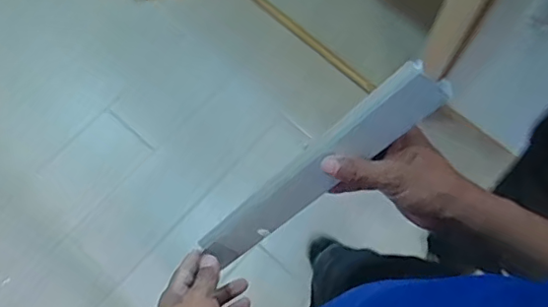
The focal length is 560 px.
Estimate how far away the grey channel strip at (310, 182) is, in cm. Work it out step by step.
Edge pixels: (210, 254), (430, 79)
Real span ≈ 27.7 cm
Span in the image = √((430 − 210)² + (254 − 79)²) = 281 px
Distance = focal length × real span / span in the image = 560 × 27.7 / 281 = 55.2 cm
